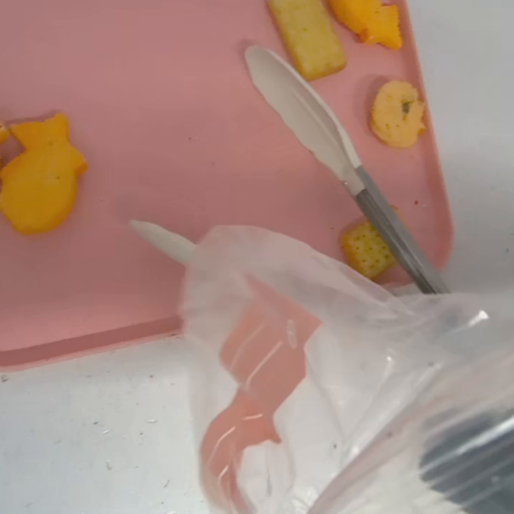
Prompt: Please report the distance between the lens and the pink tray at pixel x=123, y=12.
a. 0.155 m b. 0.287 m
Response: b. 0.287 m

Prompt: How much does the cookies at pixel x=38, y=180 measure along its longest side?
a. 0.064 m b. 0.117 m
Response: a. 0.064 m

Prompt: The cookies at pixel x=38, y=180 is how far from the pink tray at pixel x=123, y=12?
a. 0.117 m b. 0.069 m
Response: a. 0.117 m

